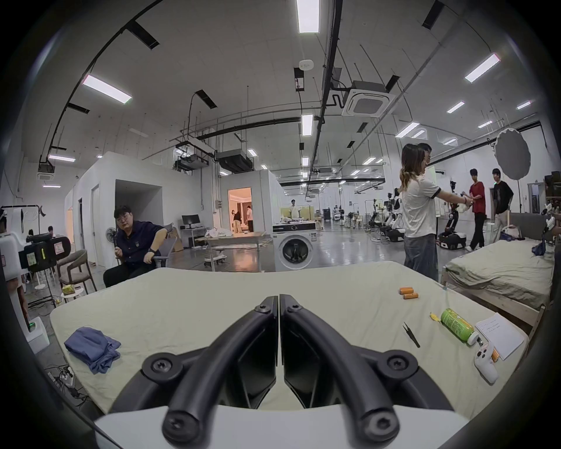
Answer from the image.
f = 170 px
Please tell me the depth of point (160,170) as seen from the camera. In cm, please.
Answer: 467 cm
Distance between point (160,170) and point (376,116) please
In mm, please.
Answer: 6851 mm
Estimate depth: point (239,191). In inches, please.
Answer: 294 in
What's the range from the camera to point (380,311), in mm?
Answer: 509 mm
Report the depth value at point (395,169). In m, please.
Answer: 5.78 m
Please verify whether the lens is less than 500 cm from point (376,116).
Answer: yes
